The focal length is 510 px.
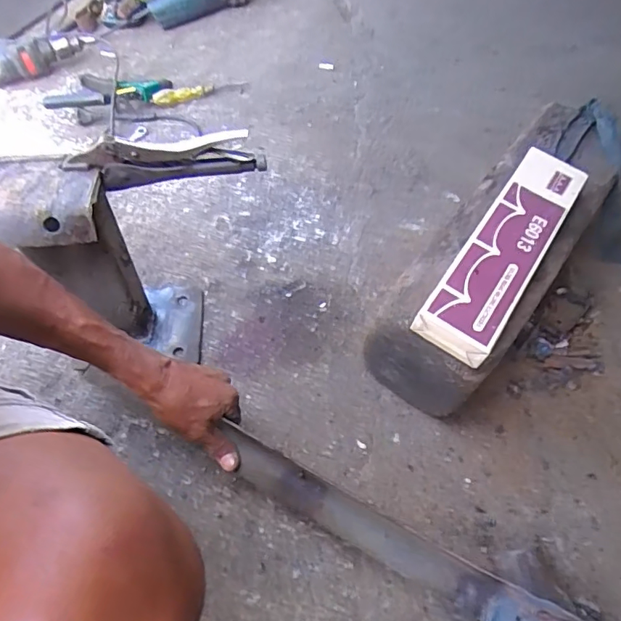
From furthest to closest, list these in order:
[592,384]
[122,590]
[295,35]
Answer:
[295,35], [592,384], [122,590]

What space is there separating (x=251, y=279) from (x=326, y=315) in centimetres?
12.7

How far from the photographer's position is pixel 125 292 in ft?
2.03

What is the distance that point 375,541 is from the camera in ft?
1.74

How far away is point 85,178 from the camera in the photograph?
541 mm

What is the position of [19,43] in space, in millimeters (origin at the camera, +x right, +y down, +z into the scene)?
(-598, -549, 1049)

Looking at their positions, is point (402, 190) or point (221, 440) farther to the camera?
point (402, 190)

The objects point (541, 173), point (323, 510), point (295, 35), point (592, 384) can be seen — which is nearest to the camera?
point (323, 510)

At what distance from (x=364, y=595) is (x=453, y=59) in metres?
1.01

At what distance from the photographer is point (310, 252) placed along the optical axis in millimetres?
792

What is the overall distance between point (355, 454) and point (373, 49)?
0.84m

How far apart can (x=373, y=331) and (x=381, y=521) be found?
21.0cm

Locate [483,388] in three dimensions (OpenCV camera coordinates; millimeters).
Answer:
(235, 106, 692)

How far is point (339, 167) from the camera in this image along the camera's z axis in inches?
34.36

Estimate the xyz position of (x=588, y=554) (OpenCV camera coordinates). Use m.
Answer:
(0.329, 0.289, 0.603)

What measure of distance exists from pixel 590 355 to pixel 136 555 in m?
0.70

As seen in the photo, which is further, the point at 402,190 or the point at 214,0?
the point at 214,0

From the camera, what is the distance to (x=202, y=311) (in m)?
0.73

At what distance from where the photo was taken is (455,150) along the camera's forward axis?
3.057ft

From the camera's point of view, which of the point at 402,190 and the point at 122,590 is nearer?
the point at 122,590

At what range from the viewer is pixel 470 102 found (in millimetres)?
1020

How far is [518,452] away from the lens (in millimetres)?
661

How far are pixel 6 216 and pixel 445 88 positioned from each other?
2.759 ft
